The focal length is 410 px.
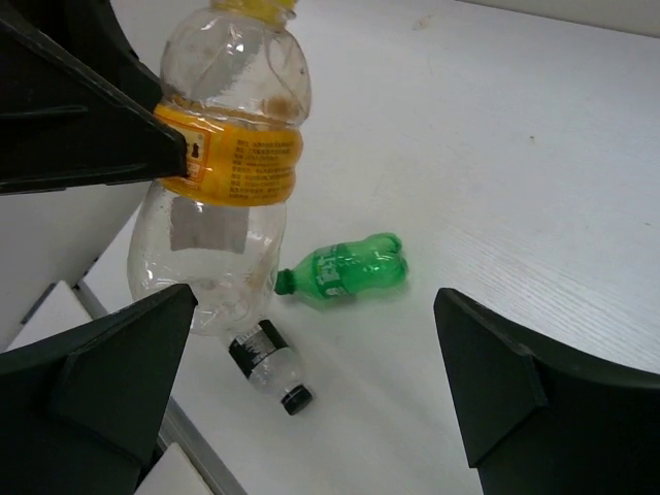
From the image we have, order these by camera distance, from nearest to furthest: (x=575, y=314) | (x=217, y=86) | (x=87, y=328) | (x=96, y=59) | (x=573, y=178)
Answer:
(x=87, y=328) < (x=217, y=86) < (x=96, y=59) < (x=575, y=314) < (x=573, y=178)

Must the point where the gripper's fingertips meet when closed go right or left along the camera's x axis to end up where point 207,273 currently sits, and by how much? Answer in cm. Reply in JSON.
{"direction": "left", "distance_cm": 4.9}

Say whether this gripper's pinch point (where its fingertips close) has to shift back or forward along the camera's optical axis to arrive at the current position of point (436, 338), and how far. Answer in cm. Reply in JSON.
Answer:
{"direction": "forward", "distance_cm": 29.1}

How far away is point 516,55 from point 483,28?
0.073 meters

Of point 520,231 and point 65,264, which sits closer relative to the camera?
point 520,231

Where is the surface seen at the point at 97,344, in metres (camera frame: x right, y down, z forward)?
(-0.053, 0.021, 0.090)

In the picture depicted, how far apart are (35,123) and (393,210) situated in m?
0.419

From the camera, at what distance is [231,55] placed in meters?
0.155

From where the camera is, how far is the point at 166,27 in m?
0.618

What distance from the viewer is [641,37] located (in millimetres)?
467

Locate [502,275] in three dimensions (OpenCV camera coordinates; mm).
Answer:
(187, 24, 437)

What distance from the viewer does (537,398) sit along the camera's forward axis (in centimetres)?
7.8

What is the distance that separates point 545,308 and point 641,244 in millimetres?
112

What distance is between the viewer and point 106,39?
0.695 feet

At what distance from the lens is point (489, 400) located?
101mm

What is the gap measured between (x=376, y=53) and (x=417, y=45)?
0.208ft

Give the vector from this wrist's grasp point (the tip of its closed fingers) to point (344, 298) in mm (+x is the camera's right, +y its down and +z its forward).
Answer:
(24, 39, 351)

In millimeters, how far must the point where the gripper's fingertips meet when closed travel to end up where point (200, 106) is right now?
85

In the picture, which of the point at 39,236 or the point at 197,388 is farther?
the point at 39,236

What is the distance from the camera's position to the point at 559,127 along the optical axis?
47.0cm

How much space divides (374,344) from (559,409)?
402mm

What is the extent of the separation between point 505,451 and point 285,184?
12.7 centimetres

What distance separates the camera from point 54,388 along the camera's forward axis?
7.7cm

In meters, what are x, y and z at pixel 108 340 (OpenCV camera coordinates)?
(-0.053, 0.021, 0.095)

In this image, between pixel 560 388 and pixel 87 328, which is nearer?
pixel 560 388

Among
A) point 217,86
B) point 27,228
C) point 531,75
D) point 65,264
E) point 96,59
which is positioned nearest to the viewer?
point 217,86

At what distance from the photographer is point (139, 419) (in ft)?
0.363
